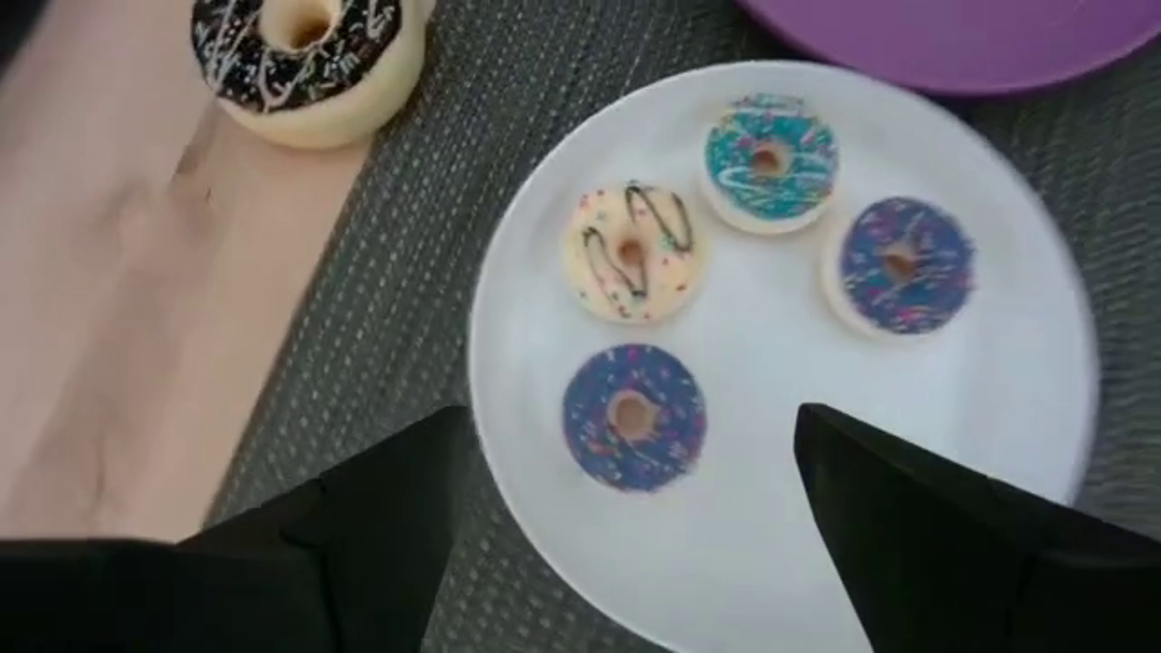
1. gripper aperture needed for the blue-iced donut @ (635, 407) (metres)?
0.05m
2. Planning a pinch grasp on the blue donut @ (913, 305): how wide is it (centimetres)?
4cm
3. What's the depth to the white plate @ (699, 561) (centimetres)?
20cm
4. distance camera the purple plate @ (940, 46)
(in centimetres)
22cm
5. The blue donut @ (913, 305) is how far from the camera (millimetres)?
191mm
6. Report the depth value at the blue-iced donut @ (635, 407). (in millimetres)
190mm
